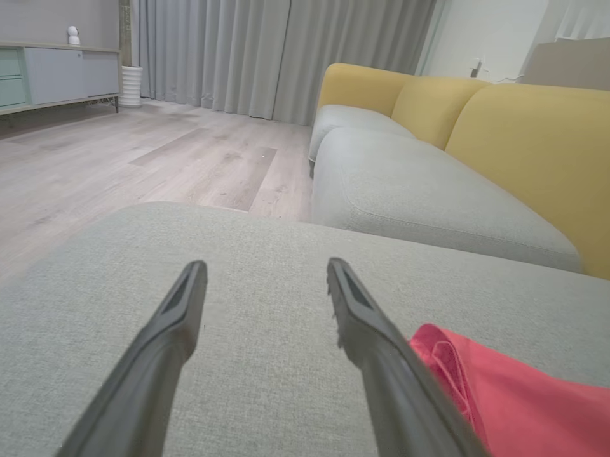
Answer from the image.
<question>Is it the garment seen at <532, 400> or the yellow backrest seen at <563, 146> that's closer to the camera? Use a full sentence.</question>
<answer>The garment seen at <532, 400> and the yellow backrest seen at <563, 146> differ in depth, and the closer of them is the garment.</answer>
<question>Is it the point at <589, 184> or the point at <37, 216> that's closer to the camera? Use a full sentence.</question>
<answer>The point at <589, 184> and the point at <37, 216> differ in depth, and the closer of them is the point at <589, 184>.</answer>
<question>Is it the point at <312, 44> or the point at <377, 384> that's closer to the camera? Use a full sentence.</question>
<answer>The point at <312, 44> and the point at <377, 384> differ in depth, and the closer of them is the point at <377, 384>.</answer>
